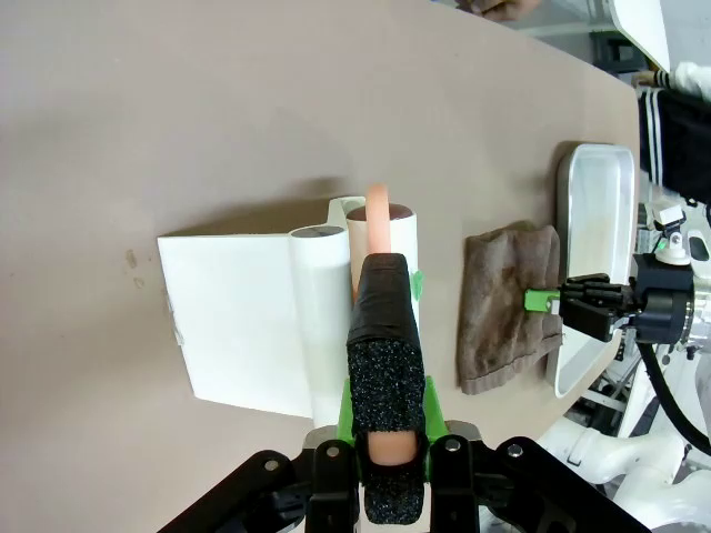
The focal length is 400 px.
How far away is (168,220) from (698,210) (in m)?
2.039

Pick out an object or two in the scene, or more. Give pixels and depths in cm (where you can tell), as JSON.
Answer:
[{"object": "white roller", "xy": [402, 241]}, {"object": "white stand", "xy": [240, 322], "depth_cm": 20.1}]

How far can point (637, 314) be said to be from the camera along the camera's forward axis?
325 mm

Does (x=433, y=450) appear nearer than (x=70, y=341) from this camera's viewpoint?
Yes

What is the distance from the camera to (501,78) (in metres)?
0.350

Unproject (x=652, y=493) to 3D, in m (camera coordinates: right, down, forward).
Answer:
(0.573, 0.426, 0.539)

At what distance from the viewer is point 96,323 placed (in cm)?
19.1

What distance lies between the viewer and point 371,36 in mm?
256

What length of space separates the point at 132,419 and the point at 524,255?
38.0cm

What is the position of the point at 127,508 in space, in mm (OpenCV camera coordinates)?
(-159, 164, 215)

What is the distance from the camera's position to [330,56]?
0.793 ft

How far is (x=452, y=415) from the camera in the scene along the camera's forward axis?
1.343 feet

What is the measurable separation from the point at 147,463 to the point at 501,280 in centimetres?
34.9

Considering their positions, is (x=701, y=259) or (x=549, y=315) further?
(x=549, y=315)

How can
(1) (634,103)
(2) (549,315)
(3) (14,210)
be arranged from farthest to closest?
1. (1) (634,103)
2. (2) (549,315)
3. (3) (14,210)

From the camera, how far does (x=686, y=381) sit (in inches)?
94.41

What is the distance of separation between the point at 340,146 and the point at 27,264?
0.679 feet

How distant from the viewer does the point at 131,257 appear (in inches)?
7.79
